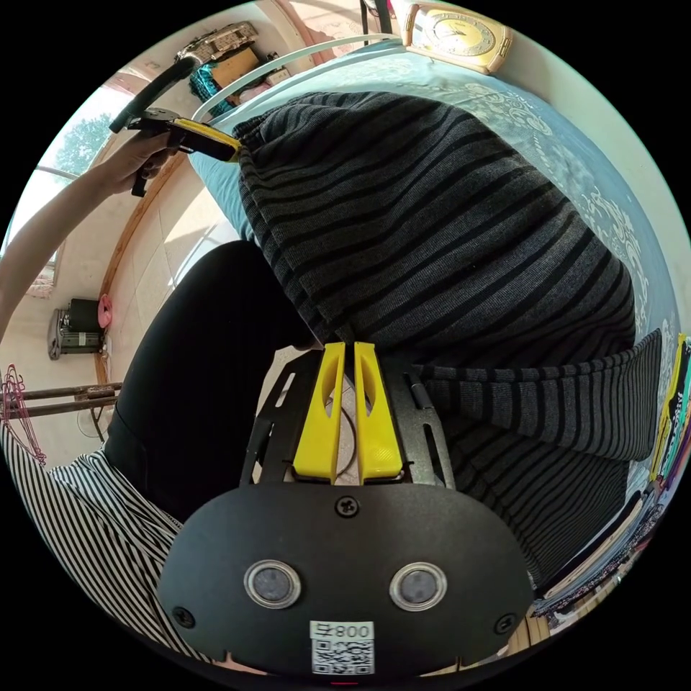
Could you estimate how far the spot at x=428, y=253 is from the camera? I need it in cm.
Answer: Its depth is about 17.6 centimeters.
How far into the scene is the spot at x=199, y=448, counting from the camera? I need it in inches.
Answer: Depth: 7.3 inches.
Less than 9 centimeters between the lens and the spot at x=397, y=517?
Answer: Yes.
